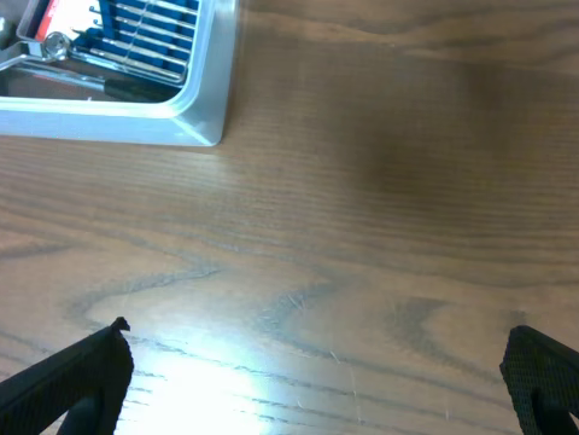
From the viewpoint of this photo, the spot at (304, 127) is 29.4 centimetres away.
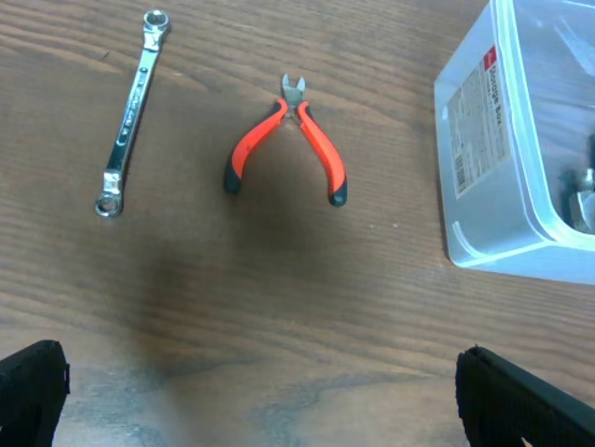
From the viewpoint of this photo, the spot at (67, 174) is 24.8 centimetres away.
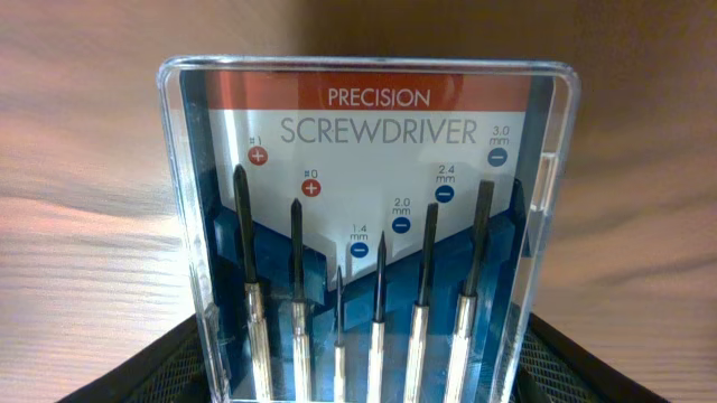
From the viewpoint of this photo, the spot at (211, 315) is 8.6 centimetres away.
